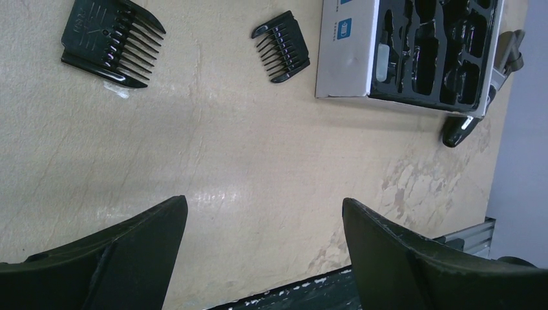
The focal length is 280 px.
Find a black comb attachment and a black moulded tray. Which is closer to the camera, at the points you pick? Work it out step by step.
Black comb attachment: pixel (282, 48), depth ≈ 23.3 cm
Black moulded tray: pixel (434, 31), depth ≈ 29.2 cm
Compare the depths: 23.3 < 29.2
Closer to the camera: black comb attachment
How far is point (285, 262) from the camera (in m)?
0.287
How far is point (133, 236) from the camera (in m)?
0.091
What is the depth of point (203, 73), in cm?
20.6
